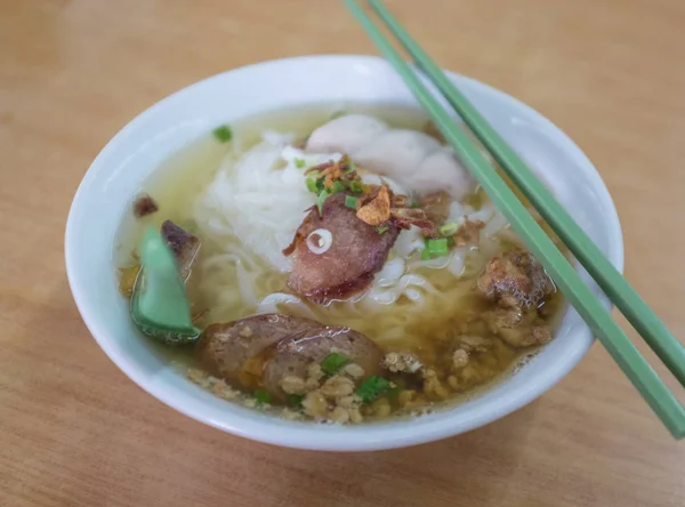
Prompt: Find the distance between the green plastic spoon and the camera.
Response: About 276 millimeters.

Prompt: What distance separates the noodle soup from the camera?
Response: It's 300 millimeters away.

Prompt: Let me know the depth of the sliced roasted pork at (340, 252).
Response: It's about 299 millimeters away.

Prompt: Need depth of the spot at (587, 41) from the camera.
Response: 421 millimeters.

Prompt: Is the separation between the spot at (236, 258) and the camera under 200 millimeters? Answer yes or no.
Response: No

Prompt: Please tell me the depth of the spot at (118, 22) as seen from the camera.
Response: Roughly 431 millimeters.

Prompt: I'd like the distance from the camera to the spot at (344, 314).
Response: Looks like 308 millimeters.

